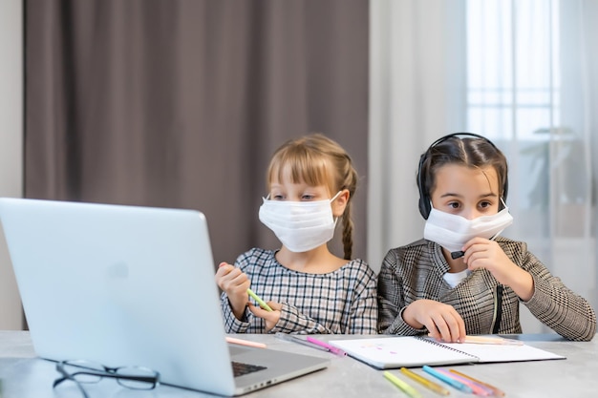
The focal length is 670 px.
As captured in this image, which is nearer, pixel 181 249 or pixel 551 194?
pixel 181 249

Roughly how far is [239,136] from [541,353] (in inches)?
48.0

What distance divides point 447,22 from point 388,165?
47 centimetres

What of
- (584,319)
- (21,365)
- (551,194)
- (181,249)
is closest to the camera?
(181,249)

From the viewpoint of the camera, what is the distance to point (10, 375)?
0.92 m

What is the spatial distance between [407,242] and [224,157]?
2.04 feet

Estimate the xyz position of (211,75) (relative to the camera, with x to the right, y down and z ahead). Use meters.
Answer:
(-0.27, -0.38, 2.05)

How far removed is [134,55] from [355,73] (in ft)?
2.25

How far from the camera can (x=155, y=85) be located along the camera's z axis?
2062 mm

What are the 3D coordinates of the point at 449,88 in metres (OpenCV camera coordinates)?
(0.46, -0.34, 2.05)

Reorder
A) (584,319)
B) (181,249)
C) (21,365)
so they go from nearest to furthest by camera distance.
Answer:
(181,249) < (21,365) < (584,319)

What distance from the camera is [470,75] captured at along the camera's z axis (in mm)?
2057

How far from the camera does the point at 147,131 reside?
2.06 metres

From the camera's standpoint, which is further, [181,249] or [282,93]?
[282,93]

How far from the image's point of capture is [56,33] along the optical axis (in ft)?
6.63

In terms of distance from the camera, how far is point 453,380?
87 centimetres

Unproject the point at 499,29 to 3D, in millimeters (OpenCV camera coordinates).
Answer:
(612, -520, 2035)

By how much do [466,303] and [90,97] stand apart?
4.23 ft

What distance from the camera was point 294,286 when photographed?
162 centimetres

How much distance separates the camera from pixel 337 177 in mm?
1675

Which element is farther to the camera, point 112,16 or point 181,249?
point 112,16

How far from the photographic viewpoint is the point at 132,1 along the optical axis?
204cm

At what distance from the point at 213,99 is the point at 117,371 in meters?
1.28
